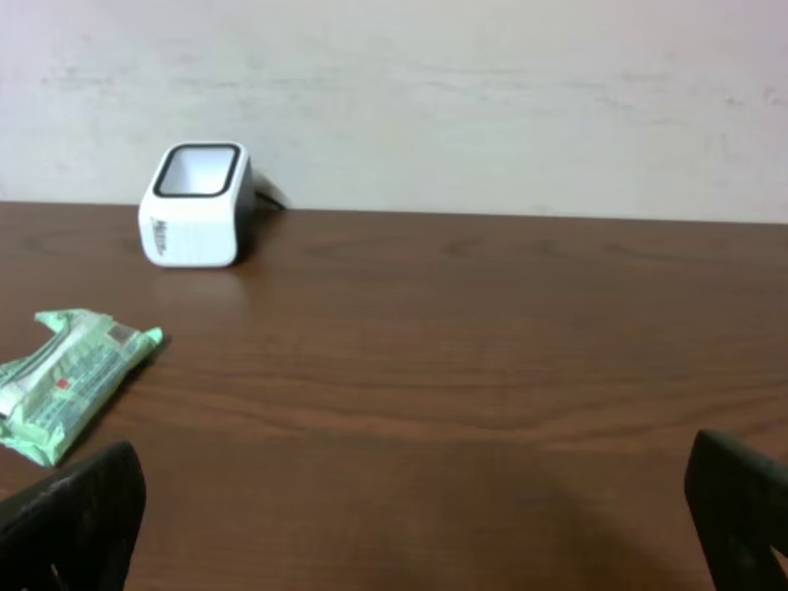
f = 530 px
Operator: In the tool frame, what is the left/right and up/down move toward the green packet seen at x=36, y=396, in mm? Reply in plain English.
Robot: The in-plane displacement from the gripper axis to the green packet seen at x=36, y=396 amounts to 208 mm to the left and 105 mm down.
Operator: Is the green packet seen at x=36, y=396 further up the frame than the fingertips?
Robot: Yes.
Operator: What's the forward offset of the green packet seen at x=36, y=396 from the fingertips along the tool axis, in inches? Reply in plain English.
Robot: In the pointing direction, the distance still to close between the jaws and the green packet seen at x=36, y=396 is 6.8 in.
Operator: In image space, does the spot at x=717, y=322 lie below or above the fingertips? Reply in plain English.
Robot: The spot at x=717, y=322 appears above the fingertips in the photo.
